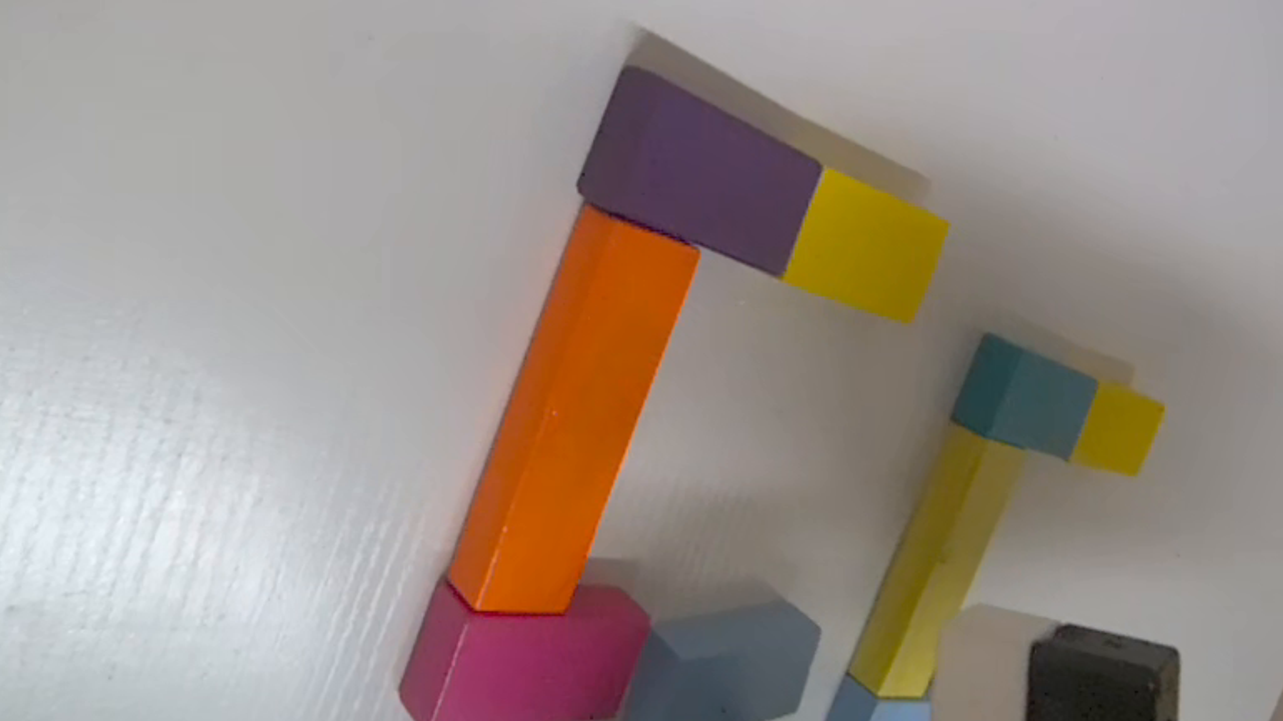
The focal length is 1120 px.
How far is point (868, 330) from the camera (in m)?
0.33
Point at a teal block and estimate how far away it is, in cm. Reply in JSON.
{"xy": [1022, 403], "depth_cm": 36.8}
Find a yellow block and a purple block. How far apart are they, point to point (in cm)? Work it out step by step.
Yellow block: pixel (945, 541), depth ≈ 36.8 cm
Purple block: pixel (688, 174), depth ≈ 25.1 cm
Gap in the image plane ≈ 14.3 cm
Depth gap = 36.8 − 25.1 = 11.7 cm
Total distance = √(gap in the image plane² + depth gap²) = √(14.3² + 11.7²) = 18.5 cm
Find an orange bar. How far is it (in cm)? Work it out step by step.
Location: (622, 278)
Edges: (498, 611), (641, 229)
Size in the image = √((641 − 498)² + (611 − 229)²) = 408 px
Actual size ≈ 8.8 cm
Depth = focal length × actual size ÷ size in the image = 1120 × 8.8 ÷ 408 = 24.2 cm
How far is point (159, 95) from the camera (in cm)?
19.2
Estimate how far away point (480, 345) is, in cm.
24.8
